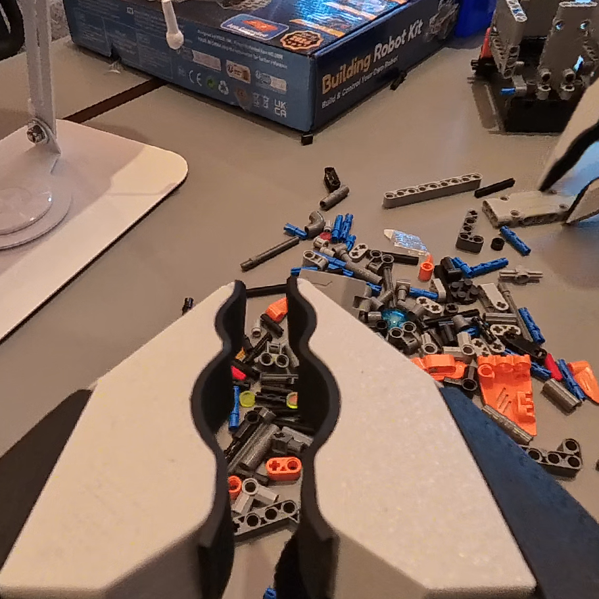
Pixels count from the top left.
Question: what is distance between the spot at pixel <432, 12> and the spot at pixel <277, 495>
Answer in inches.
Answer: 17.7 inches

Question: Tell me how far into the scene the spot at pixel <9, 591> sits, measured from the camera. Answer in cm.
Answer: 5.8 centimetres

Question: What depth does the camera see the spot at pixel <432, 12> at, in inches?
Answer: 19.5 inches

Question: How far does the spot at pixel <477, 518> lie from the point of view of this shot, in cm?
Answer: 7.1 centimetres

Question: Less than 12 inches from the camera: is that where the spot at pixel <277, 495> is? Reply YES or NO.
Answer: YES

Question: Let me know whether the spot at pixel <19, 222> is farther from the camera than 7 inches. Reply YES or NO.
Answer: YES

